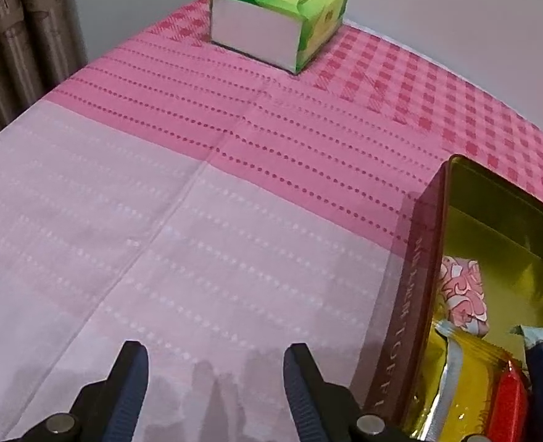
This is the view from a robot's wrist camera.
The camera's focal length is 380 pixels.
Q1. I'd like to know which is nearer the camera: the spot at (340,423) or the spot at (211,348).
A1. The spot at (340,423)

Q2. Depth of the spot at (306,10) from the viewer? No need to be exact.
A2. 12 inches

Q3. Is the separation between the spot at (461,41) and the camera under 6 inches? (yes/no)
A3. No

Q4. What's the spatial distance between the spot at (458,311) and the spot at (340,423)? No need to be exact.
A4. 6 inches

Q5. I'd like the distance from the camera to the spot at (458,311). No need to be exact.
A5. 8 inches

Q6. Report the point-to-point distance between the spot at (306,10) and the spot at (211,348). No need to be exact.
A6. 11 inches

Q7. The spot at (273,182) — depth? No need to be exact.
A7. 10 inches

